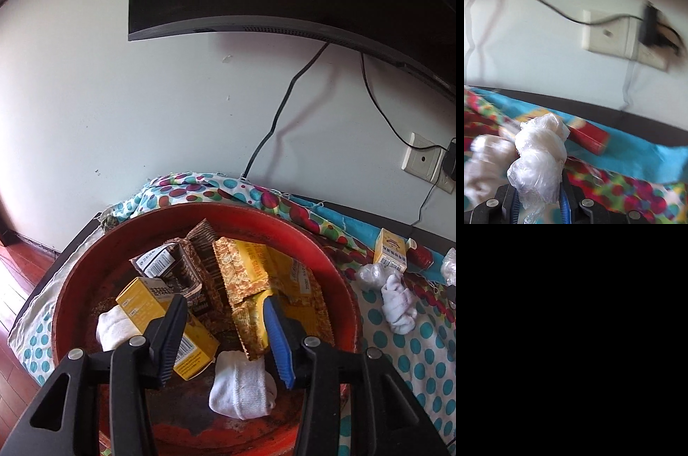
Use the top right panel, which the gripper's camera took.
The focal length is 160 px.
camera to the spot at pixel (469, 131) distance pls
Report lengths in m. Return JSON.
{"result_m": 0.236}
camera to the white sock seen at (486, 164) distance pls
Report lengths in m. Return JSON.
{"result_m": 0.146}
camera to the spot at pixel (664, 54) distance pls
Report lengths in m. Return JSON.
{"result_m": 0.266}
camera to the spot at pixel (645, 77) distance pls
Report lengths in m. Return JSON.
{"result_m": 0.309}
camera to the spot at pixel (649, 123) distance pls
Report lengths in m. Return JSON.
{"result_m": 0.332}
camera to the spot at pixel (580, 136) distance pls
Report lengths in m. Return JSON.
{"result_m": 0.236}
